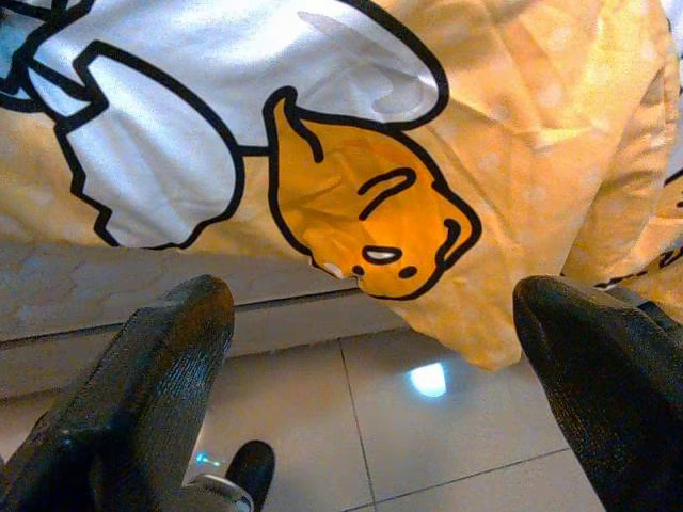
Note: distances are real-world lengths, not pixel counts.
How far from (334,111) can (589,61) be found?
12.3 centimetres

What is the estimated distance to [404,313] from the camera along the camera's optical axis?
0.308 metres

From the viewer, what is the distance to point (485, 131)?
9.04 inches

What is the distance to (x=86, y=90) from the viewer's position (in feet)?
0.611

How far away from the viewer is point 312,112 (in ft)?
0.709

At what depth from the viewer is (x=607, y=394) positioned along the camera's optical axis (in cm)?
7.1

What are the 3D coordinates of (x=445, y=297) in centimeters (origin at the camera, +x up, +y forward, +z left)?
(-3.1, 28.4, -6.7)

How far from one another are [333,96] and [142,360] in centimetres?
17.7

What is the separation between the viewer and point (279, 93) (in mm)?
205

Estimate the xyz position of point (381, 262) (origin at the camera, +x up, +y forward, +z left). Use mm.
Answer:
(-8, 289, -26)

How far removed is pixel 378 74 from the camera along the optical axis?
0.703ft

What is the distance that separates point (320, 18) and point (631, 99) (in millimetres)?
152

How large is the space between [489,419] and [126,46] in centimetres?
72.8

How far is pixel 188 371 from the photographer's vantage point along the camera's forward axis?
3.01 inches

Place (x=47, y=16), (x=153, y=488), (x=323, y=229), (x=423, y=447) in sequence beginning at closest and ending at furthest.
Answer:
1. (x=153, y=488)
2. (x=47, y=16)
3. (x=323, y=229)
4. (x=423, y=447)

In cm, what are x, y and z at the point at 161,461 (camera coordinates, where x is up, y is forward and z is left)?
(-3.3, 6.7, 2.8)

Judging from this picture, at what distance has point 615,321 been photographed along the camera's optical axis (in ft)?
0.236

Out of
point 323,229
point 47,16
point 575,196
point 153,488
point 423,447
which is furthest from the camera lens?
point 423,447

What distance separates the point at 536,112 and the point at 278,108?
5.00 inches

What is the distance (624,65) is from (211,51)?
0.191 m

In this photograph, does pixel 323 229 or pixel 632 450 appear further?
pixel 323 229

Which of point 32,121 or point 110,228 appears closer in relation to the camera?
point 32,121

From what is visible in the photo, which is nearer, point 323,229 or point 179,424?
point 179,424
